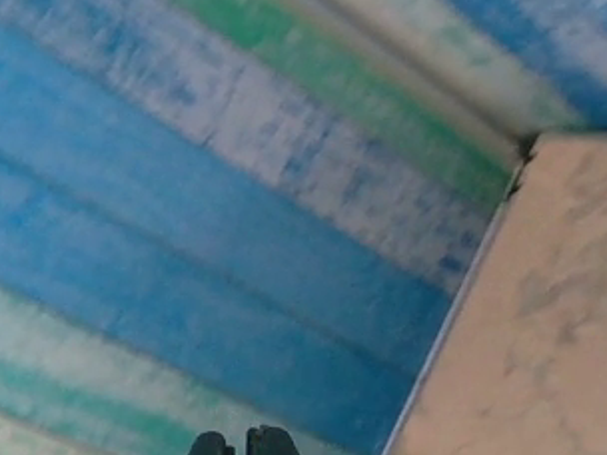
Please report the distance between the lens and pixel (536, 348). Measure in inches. 22.3
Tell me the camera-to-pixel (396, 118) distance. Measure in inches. 26.6
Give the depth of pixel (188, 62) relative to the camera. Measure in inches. 23.1
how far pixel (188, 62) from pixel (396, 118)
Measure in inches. 7.5
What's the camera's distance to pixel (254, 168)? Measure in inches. 24.4
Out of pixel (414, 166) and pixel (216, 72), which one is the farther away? pixel (414, 166)
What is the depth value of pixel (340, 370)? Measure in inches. 26.7
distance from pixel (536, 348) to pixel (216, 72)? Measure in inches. 12.1
